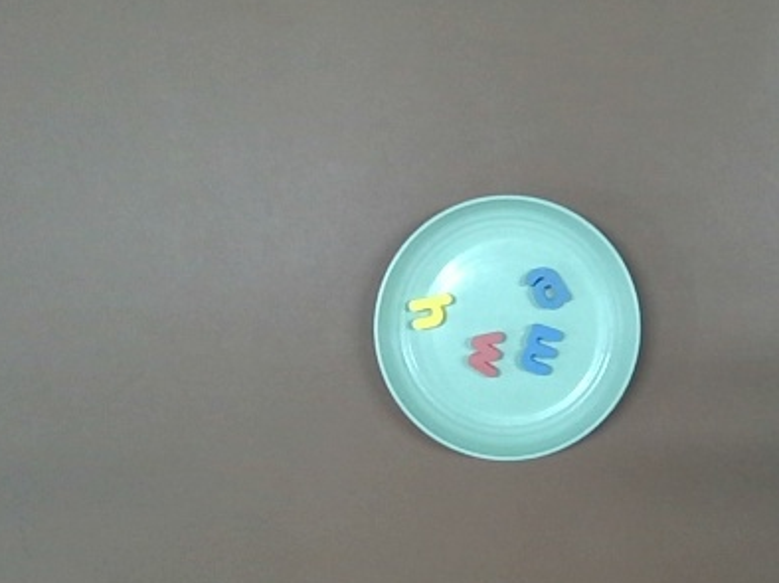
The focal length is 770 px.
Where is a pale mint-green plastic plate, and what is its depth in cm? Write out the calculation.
Position in the image: (477, 251)
Opposite edges: (374, 328), (639, 328)
Size in the image = 639 - 374 = 265 px
True size ≈ 20.0 cm
Depth = focal length × true size / size in the image = 770 × 20.0 / 265 = 58.1 cm
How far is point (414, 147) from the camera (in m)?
0.593
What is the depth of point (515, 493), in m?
0.615
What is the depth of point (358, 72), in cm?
58.9
